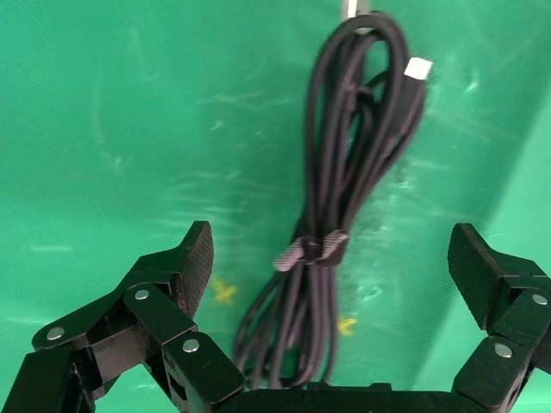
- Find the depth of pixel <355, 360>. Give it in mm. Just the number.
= 205
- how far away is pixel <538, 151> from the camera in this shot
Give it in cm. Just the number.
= 16.5
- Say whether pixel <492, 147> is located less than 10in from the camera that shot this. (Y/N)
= Y
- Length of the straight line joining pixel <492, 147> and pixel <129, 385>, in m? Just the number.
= 0.231
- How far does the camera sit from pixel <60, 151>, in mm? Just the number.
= 181
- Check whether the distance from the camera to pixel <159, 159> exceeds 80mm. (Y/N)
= Y
